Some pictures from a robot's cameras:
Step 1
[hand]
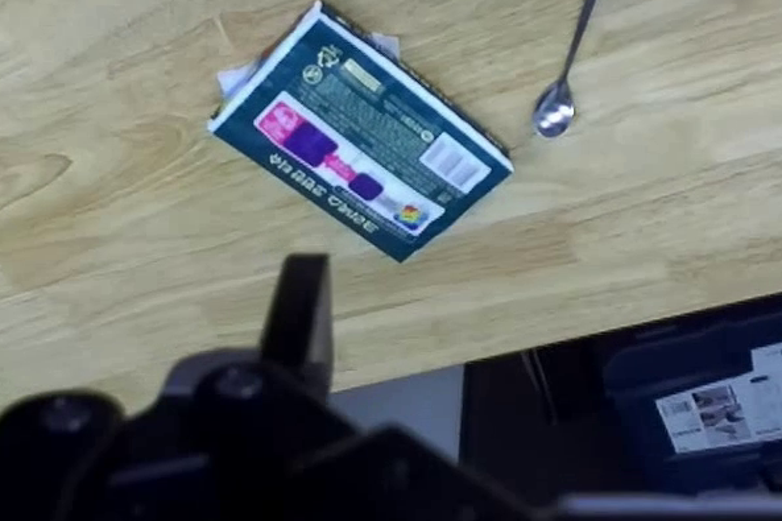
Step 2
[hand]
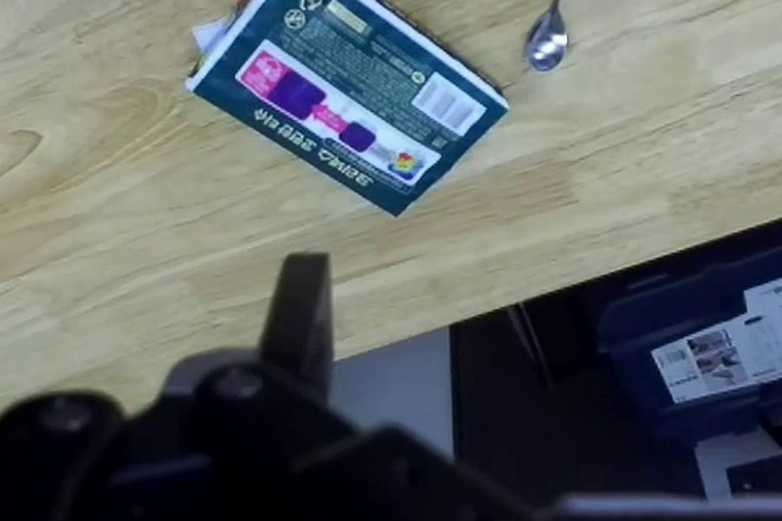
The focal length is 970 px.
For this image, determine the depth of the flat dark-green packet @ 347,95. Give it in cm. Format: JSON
{"result_cm": 56.7}
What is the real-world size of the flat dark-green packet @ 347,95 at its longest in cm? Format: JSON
{"result_cm": 15.9}
